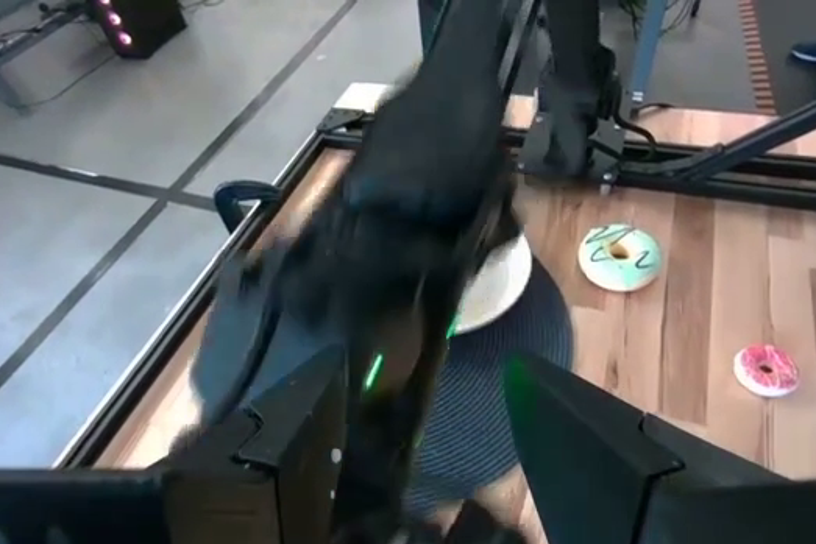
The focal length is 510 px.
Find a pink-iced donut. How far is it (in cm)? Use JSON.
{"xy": [766, 373], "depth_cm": 45.7}
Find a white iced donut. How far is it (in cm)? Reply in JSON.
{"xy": [617, 251], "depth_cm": 55.4}
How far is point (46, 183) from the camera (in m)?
2.40
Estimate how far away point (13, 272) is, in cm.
200.3
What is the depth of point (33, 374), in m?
1.64
